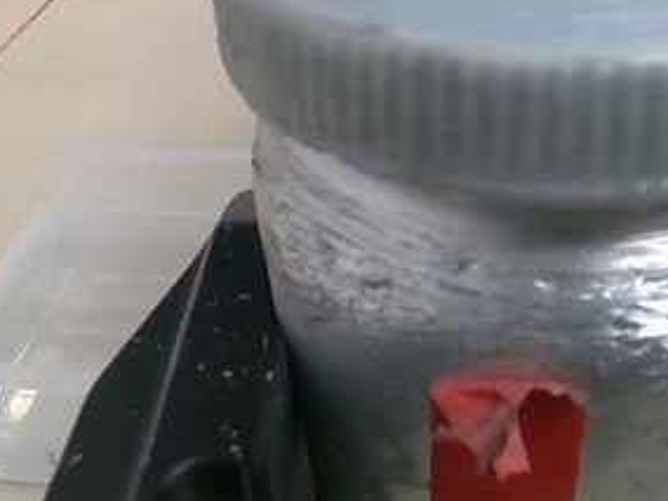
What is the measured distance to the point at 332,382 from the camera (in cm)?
6.6

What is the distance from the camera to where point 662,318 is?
0.055 meters

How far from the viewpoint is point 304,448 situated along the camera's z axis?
0.073 metres

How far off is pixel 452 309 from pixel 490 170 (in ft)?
0.033

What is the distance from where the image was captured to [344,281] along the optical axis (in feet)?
0.200

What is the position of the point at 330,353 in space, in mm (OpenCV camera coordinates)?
(0, 7, 65)

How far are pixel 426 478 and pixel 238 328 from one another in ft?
0.056

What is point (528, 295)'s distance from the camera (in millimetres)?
55

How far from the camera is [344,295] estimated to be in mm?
61

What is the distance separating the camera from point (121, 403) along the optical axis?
0.218ft

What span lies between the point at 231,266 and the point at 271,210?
11 mm

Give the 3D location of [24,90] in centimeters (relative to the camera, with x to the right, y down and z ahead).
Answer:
(-13.5, -7.1, 41.4)

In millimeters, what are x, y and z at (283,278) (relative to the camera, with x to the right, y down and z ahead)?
(-3, 2, 67)

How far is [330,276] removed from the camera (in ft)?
0.203

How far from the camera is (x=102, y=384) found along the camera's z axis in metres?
0.068
